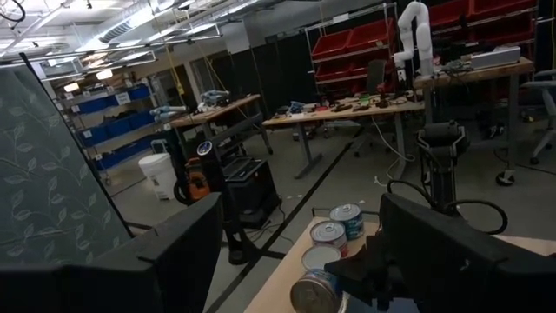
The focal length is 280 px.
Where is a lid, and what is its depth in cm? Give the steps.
Pixel: (321, 255)
Opposite edges: (302, 257), (340, 257)
Apparent size = 340 - 302 = 38 px
True size ≈ 8.3 cm
Distance = focal length * true size / apparent size = 280 * 8.3 / 38 = 61.2 cm
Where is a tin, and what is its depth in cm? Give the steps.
Pixel: (346, 214)
Opposite edges: (343, 204), (352, 239)
Apparent size = sqrt((352 - 343)^2 + (239 - 204)^2) = 36 px
True size ≈ 9.2 cm
Distance = focal length * true size / apparent size = 280 * 9.2 / 36 = 71.6 cm
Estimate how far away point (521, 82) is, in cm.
252.3
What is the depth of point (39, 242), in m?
1.374
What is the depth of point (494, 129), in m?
2.625
